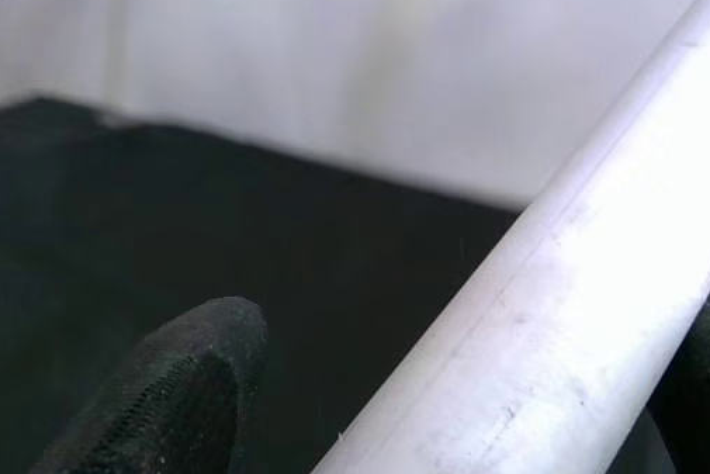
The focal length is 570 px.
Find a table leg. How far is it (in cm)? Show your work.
Position in the image: (543, 301)
Opposite edges: (505, 236), (666, 368)
Size in pixels = √((666 − 505)² + (368 − 236)²) = 208 px
Actual size ≈ 3.1 cm
Depth = focal length × actual size ÷ size in pixels = 570 × 3.1 ÷ 208 = 8.5 cm
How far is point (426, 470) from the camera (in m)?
0.069
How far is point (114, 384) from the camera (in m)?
0.071
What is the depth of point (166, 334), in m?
0.080
